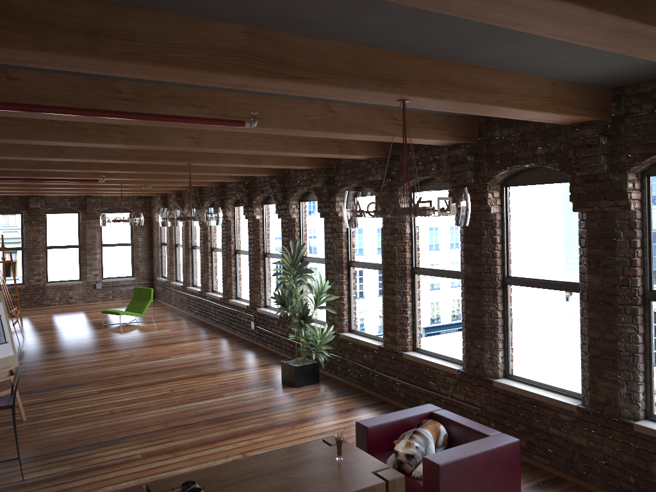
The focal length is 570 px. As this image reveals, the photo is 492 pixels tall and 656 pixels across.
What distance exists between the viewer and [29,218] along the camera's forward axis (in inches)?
622

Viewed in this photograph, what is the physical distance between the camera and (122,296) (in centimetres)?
1711

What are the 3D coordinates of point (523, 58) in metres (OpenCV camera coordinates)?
(1.27, -1.05, 3.69)

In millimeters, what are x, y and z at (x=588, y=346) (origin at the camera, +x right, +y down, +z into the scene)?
(2249, 1098, 4902)

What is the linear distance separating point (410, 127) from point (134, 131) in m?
2.68

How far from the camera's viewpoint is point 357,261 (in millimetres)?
8248

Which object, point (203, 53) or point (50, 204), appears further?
point (50, 204)

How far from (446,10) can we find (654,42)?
1.10m

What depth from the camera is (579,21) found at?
7.25 ft

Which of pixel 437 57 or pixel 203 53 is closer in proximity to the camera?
pixel 203 53

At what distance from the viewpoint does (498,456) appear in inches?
172

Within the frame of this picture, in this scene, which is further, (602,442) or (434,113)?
(434,113)

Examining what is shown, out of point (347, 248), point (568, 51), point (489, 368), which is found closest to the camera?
point (568, 51)

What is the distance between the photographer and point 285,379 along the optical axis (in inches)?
322

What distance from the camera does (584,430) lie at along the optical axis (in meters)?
4.93

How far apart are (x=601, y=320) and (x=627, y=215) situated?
91cm

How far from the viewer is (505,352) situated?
5.87 metres

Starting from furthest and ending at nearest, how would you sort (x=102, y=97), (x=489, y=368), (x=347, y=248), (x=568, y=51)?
1. (x=347, y=248)
2. (x=489, y=368)
3. (x=102, y=97)
4. (x=568, y=51)

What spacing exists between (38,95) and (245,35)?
1703mm

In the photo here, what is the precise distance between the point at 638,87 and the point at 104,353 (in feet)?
30.8

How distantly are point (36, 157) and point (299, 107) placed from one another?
344cm

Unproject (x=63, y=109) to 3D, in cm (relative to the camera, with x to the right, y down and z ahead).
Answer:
(-153, -64, 329)

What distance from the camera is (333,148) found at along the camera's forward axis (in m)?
6.69
